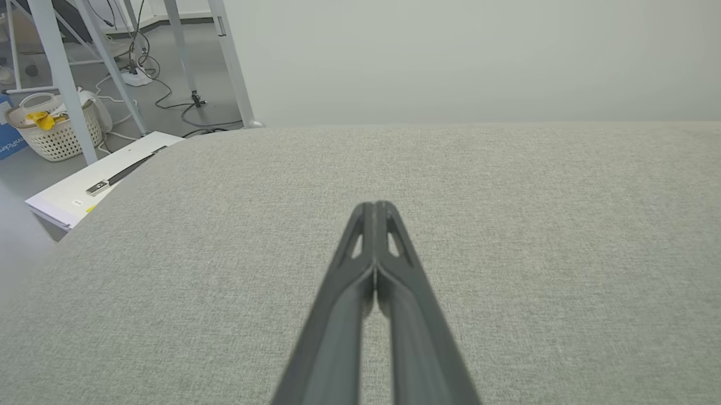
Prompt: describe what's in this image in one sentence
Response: A grey gripper points out over an empty, grey fabric-like surface, with a white panel behind it and, at the upper left, a basket, cables and metal legs on the floor.

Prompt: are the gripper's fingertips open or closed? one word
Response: closed

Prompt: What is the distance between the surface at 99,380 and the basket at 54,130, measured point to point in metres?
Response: 1.231

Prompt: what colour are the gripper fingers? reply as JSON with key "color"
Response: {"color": "grey"}

